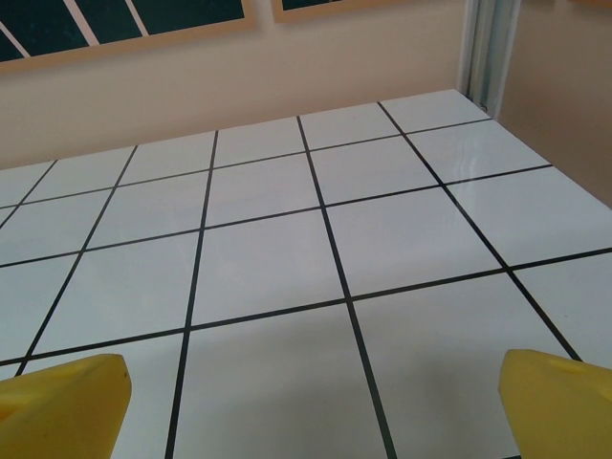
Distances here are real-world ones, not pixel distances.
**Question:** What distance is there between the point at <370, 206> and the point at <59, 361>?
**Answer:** Around 234 millimetres, point to point.

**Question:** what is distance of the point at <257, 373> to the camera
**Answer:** It's 200 millimetres away.

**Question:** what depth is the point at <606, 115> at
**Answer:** Depth: 314 millimetres.

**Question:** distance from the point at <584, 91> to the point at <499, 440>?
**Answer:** Looks like 321 millimetres.

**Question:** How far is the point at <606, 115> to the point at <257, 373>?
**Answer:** 348 millimetres

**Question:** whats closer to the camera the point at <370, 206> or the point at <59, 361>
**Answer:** The nearer one is the point at <59, 361>.

